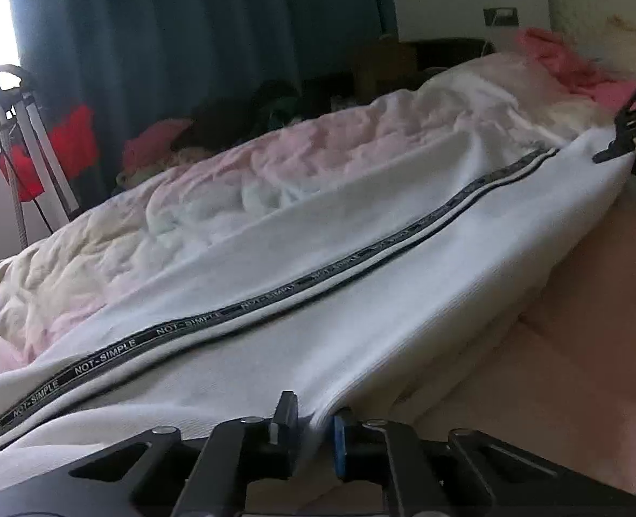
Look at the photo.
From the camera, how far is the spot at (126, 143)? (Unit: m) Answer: Approximately 1.362 m.
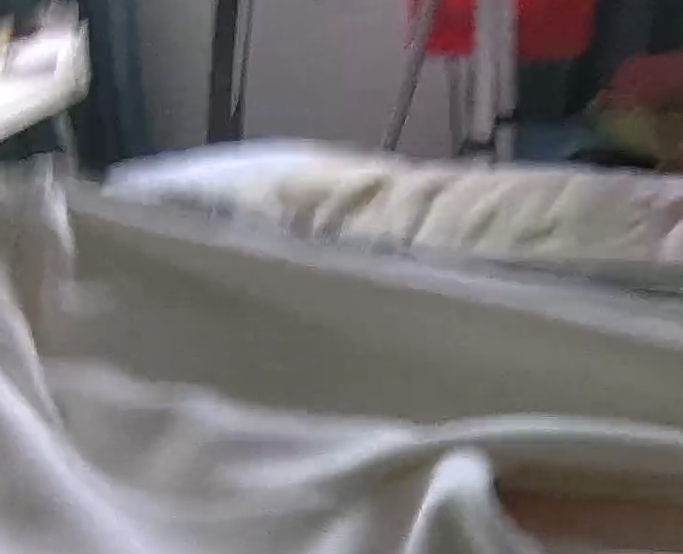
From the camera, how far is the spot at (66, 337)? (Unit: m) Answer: Approximately 0.387 m.
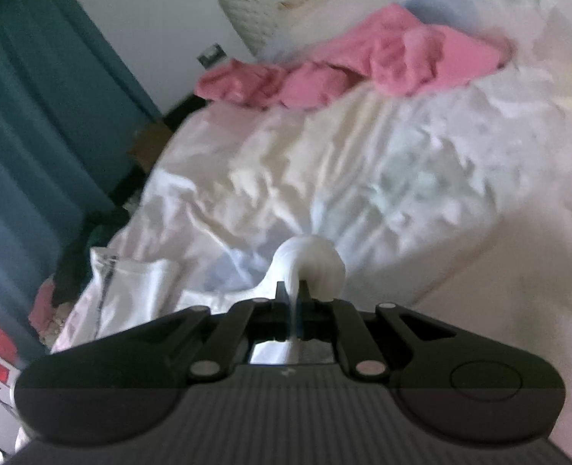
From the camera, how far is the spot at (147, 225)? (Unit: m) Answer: Approximately 0.522 m.
